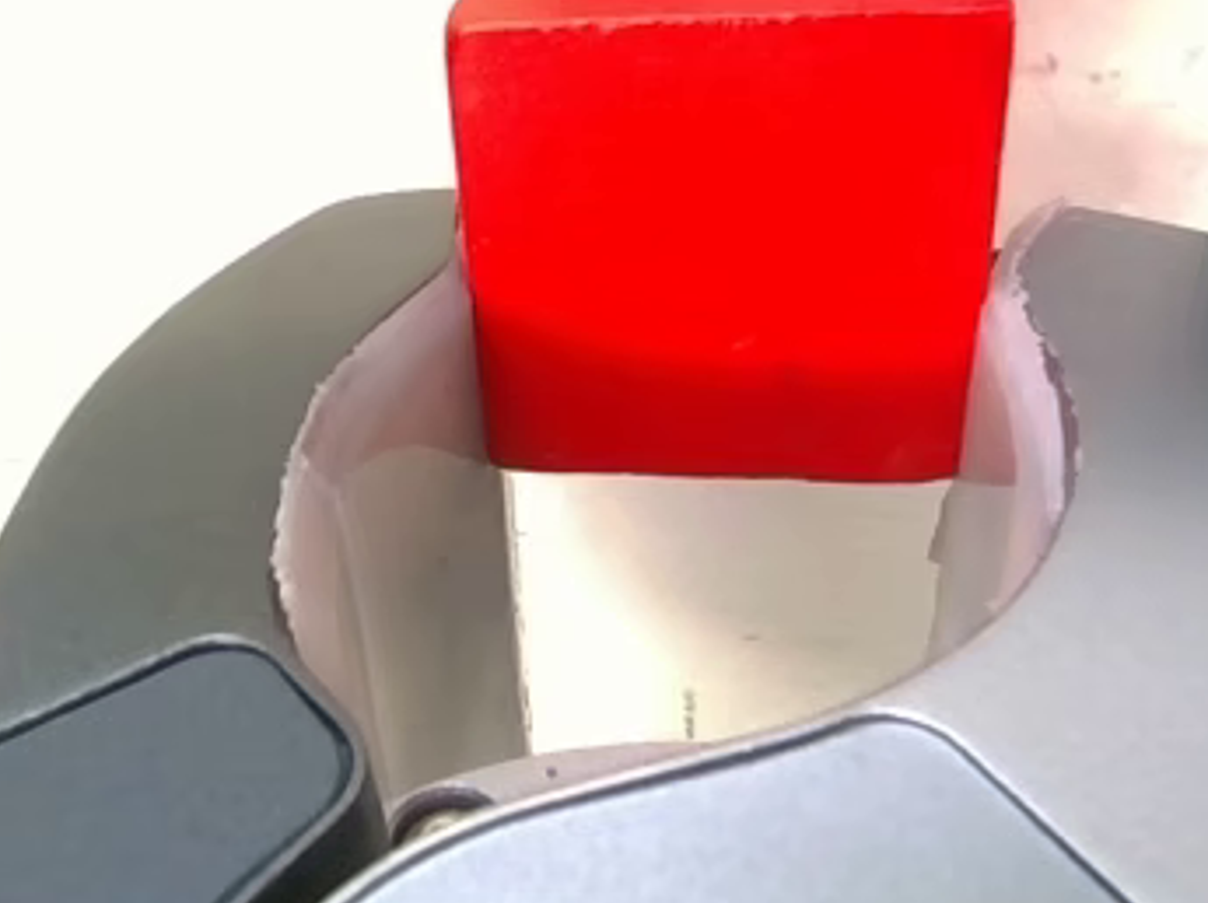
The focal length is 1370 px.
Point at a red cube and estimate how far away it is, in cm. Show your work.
Location: (733, 89)
Opposite edges: (460, 180), (996, 180)
Apparent size = 996 − 460 = 536 px
Real size ≈ 3.9 cm
Depth = focal length × real size / apparent size = 1370 × 3.9 / 536 = 10.0 cm
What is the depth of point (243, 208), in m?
0.19
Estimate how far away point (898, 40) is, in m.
0.09
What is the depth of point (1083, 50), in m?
0.15
